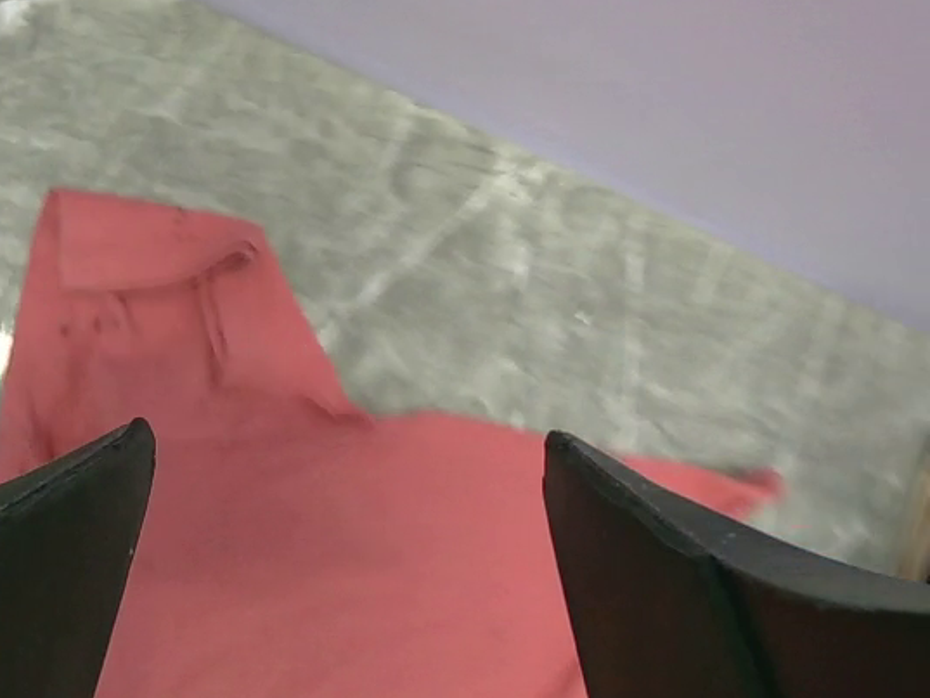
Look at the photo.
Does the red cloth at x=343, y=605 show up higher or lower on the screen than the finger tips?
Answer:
lower
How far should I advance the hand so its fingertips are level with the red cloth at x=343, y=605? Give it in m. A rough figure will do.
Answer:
around 0.06 metres
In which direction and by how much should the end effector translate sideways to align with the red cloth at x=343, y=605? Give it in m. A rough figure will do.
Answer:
0.01 metres to the left
